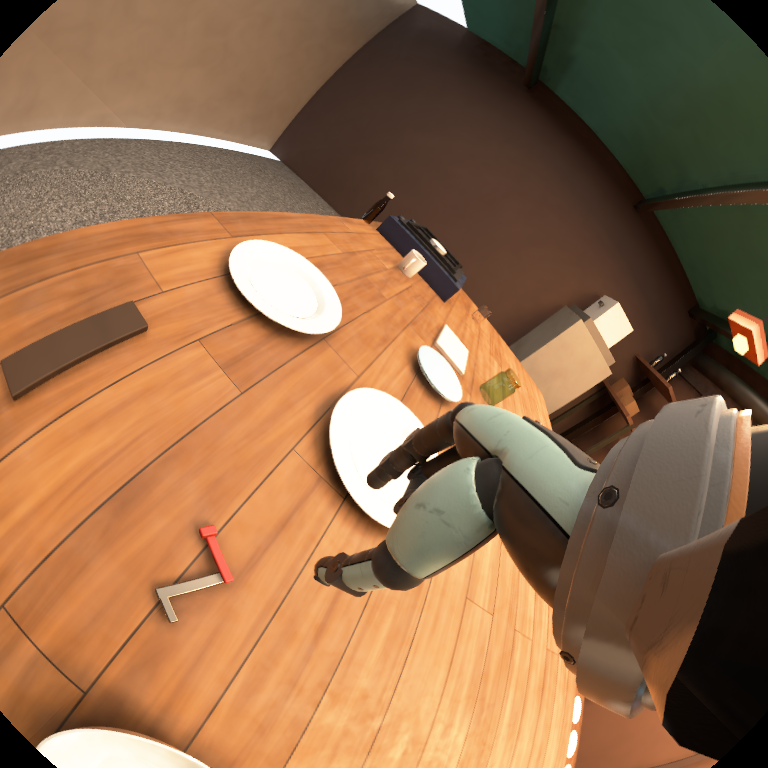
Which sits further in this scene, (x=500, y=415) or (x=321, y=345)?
(x=321, y=345)

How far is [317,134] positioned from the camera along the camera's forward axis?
3.158 metres

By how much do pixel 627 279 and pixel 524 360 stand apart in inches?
73.77

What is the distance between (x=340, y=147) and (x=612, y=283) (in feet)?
12.893

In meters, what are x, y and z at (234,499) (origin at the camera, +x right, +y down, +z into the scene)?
(-0.164, 0.127, 0.289)

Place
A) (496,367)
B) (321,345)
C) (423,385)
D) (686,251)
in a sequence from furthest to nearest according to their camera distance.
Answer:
(686,251) → (496,367) → (423,385) → (321,345)

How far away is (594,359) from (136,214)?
413.2cm

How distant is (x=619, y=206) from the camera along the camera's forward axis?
2427mm

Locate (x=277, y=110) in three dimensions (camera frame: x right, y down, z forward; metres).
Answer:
(-1.442, -3.703, 2.749)

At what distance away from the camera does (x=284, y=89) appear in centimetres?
244.7

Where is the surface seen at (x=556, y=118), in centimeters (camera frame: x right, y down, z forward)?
(204.9, -315.3, 219.9)

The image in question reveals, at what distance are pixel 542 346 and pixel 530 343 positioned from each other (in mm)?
327

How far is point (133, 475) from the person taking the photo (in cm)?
21.9

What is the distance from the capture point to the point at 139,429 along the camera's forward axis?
24.6cm

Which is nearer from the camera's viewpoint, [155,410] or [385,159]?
[155,410]

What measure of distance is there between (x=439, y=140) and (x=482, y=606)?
4154mm

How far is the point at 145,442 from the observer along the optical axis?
9.66 inches

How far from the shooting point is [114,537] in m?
0.173

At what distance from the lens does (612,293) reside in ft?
9.616

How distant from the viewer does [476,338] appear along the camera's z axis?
1.439m

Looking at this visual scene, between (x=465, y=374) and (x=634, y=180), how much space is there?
3.809 m

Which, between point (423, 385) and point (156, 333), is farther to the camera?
point (423, 385)

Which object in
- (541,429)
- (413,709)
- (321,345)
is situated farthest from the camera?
(321,345)
